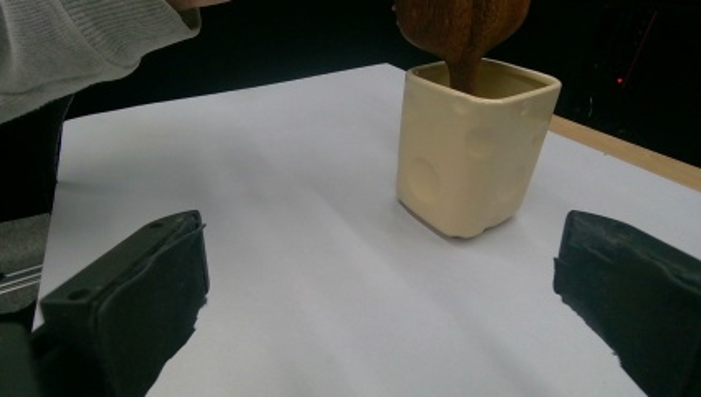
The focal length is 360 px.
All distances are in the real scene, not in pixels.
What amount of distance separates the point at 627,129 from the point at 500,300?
1.89m

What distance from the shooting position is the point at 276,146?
1.293ft

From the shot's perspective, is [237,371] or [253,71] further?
[253,71]

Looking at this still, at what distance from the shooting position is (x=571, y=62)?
1.41 metres

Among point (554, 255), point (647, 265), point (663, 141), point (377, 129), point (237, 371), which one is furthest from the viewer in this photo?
point (663, 141)

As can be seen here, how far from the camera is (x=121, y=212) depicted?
0.978 feet

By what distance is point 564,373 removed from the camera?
185 millimetres

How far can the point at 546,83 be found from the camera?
0.24 meters

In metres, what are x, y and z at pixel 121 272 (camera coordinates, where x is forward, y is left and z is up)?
(0.061, 0.039, -0.013)

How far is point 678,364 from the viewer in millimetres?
61

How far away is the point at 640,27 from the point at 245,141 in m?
1.93

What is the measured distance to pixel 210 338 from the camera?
20.4 cm

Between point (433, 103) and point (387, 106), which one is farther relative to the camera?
point (387, 106)

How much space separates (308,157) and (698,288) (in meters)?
0.33

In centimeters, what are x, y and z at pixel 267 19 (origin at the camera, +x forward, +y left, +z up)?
(65.0, 15.0, 32.6)

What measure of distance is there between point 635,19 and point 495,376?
2.00 m

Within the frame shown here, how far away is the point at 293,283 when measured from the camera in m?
0.24

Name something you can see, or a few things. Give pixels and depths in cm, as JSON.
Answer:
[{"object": "cup", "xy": [472, 156], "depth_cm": 22.3}, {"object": "brush handle", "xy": [467, 50], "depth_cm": 23.5}]
